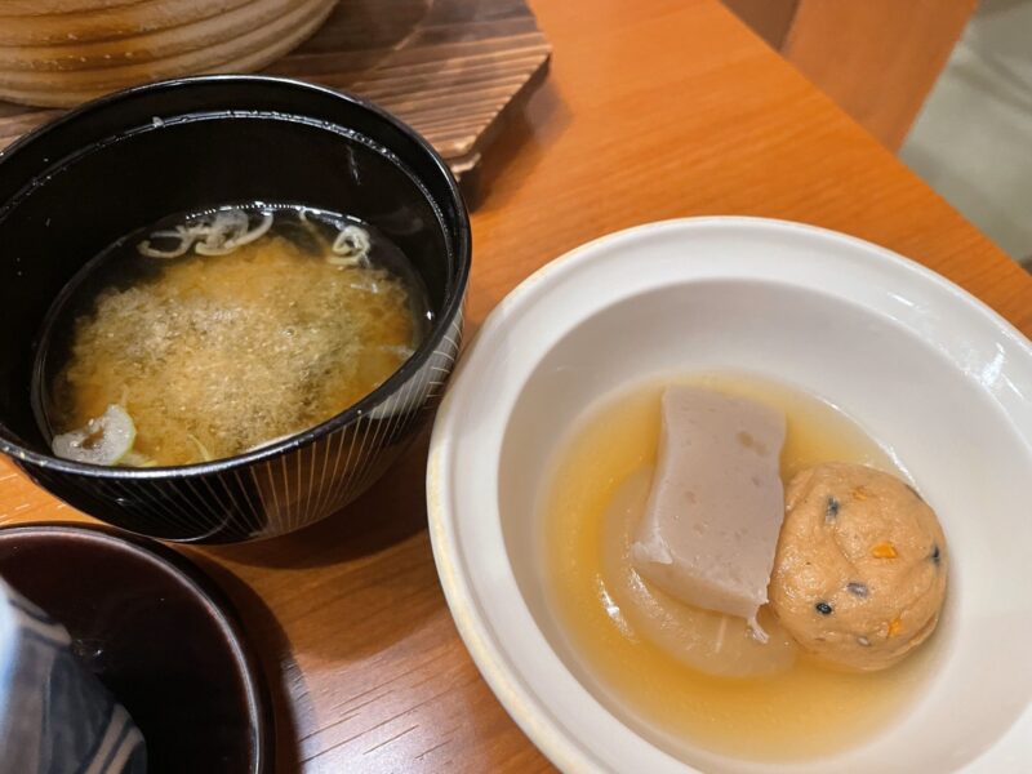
how far away is the miso soup at pixel (223, 333) from the camera in this shot
A. 94.7cm B. 62.7cm C. 41.6cm D. 27.5cm
Answer:
D
Estimate how far from the lens the clear broth at pixel (650, 668) is.
A. 13.3cm B. 25.5cm
Answer:
B
I'm trying to figure out if point (755, 143) or point (646, 610) is closer to the camera. Which?
A. point (646, 610) B. point (755, 143)
Answer:
A
How far apart are the miso soup at pixel (223, 333) and the clear broth at pixel (650, 668) in real space, point to point?
A. 12.2cm B. 7.3cm
Answer:
A
the depth at point (645, 608)?
A. 42.5cm B. 68.1cm C. 109.3cm D. 26.5cm
Answer:
D
What distance is point (782, 528) from the camera at?
A. 26.7cm B. 41.9cm
Answer:
A
